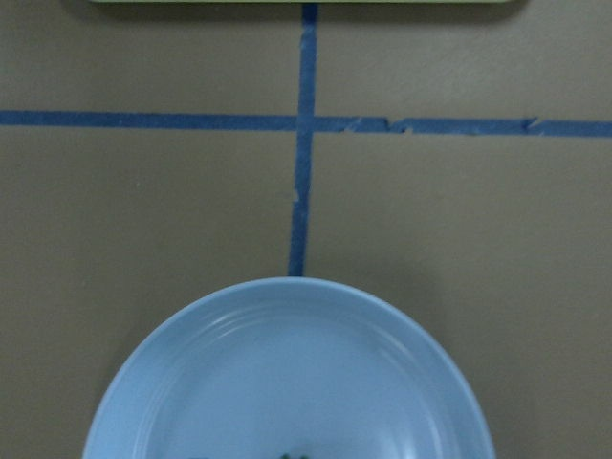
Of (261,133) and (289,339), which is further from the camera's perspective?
(261,133)

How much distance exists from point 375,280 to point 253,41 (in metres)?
0.164

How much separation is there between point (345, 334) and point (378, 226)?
6.3 centimetres

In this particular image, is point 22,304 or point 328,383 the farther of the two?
point 22,304

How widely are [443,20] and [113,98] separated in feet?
0.685

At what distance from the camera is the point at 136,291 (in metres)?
0.254

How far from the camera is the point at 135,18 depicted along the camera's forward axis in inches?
11.09

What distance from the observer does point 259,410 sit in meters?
0.236

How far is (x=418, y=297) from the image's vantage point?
245mm

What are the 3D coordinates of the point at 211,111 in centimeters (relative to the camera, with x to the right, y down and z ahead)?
(-5.8, -7.1, 26.9)

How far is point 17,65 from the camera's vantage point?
282mm

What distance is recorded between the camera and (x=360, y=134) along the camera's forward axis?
0.262 metres

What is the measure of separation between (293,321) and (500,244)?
0.123m

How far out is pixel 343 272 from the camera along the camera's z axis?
249 millimetres

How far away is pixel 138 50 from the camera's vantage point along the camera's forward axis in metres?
0.278

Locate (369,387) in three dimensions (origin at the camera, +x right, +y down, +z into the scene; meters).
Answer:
(0.033, 0.085, 0.234)

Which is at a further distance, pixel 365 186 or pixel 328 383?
pixel 365 186

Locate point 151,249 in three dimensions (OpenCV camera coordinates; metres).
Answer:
(-0.091, 0.012, 0.258)

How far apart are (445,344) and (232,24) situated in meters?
0.229

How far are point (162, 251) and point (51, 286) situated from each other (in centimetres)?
6.8

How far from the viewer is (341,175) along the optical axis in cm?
25.8
